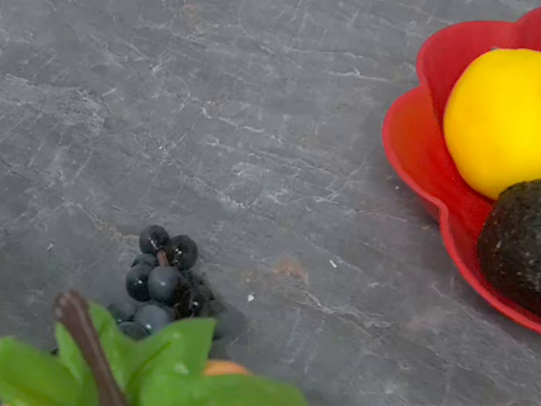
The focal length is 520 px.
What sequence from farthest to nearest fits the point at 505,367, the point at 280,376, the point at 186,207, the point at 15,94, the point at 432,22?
the point at 432,22 > the point at 15,94 > the point at 186,207 > the point at 505,367 > the point at 280,376

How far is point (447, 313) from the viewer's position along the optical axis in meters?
0.30

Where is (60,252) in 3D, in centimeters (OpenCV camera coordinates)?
(-12.6, 2.7, 29.5)

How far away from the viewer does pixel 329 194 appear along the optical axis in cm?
34.9

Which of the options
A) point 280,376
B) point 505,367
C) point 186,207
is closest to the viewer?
point 280,376

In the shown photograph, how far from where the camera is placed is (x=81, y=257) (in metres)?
0.29

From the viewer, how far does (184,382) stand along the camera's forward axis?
7.1 centimetres

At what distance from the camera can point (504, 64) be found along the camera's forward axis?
13.49 inches

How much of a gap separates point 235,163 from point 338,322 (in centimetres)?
12.3

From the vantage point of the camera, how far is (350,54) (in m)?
0.44

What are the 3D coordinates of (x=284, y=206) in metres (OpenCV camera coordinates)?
(0.006, 0.004, 0.339)

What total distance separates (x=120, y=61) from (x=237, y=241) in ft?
0.61

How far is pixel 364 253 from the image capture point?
323 mm

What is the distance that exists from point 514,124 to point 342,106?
0.373 feet

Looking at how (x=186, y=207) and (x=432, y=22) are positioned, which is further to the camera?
(x=432, y=22)

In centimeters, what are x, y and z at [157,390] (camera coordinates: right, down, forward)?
(-1.6, 2.5, 7.0)

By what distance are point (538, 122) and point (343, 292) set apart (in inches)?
5.05

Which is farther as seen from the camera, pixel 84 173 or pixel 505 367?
pixel 84 173

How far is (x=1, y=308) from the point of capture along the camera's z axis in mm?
266

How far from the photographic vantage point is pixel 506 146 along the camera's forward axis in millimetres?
324

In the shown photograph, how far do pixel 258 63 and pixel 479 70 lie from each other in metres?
0.15

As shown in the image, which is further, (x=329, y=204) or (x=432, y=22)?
(x=432, y=22)

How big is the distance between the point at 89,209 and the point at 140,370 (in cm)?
26.2
